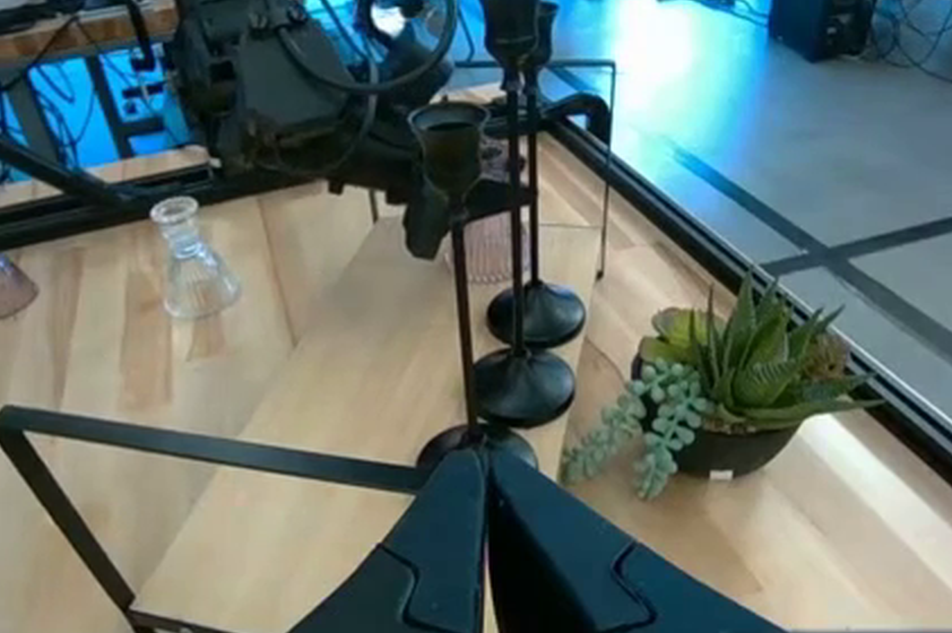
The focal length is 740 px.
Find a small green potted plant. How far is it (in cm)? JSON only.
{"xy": [738, 374], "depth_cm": 39.4}
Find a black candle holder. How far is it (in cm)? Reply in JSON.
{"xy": [552, 313], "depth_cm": 50.0}
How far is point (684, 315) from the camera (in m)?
0.454
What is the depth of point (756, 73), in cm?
316.4
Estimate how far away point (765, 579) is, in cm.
39.7
